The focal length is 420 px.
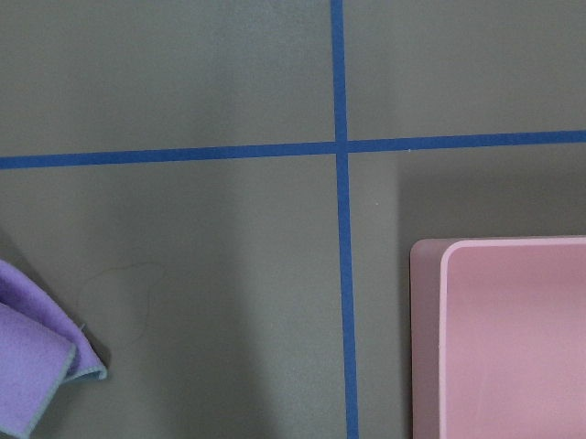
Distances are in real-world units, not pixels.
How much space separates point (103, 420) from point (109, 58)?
1.009 ft

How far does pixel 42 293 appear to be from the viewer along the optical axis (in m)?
0.35

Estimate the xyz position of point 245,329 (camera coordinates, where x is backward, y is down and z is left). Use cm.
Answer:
(-36.1, 9.5, 4.1)

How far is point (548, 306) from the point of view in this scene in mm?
358

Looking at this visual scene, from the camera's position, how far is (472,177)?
14.01 inches

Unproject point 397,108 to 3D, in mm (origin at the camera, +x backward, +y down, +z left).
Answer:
(-354, -92, -87)

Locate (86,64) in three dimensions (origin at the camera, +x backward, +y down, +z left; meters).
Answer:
(-0.352, -0.128, 0.173)

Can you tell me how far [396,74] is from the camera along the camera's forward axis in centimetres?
35.3

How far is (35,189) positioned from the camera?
14.01 inches

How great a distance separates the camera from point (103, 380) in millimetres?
363

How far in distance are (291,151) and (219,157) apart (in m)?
0.06

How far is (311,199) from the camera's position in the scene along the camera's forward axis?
35.7cm

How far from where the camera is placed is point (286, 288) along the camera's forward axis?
0.36 m

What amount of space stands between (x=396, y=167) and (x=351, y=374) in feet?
0.59

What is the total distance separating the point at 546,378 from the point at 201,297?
0.990ft

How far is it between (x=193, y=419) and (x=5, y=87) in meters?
0.32

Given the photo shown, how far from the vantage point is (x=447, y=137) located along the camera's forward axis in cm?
35.5

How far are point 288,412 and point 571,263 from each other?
27.1cm
